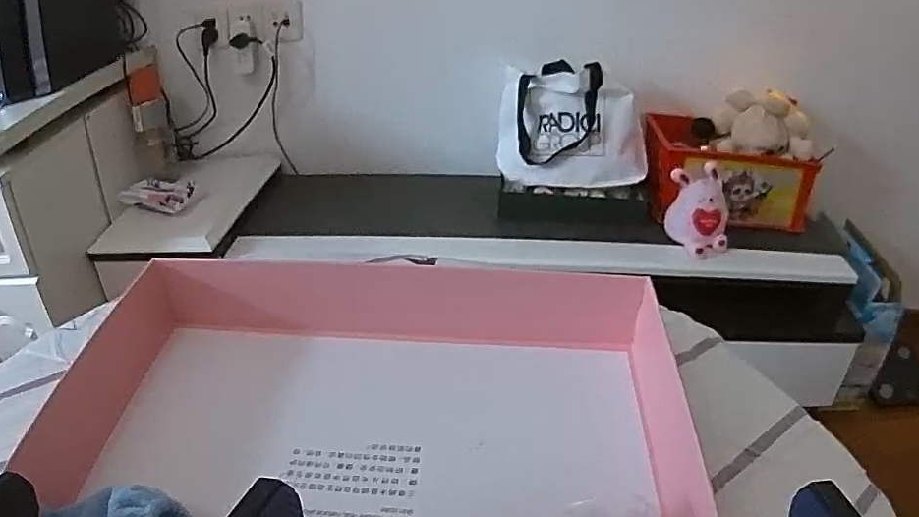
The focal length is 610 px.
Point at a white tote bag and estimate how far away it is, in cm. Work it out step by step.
Location: (567, 129)
Opposite edges: (499, 122), (641, 126)
Apparent size = sqrt((641 - 499)^2 + (126 - 122)^2) = 142 px
Real size: about 26.2 cm
Depth = focal length * real size / apparent size = 610 * 26.2 / 142 = 112.5 cm
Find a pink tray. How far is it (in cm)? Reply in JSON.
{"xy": [217, 364], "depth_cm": 27.8}
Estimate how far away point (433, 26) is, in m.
1.051
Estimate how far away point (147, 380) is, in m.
0.261
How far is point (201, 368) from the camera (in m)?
0.274
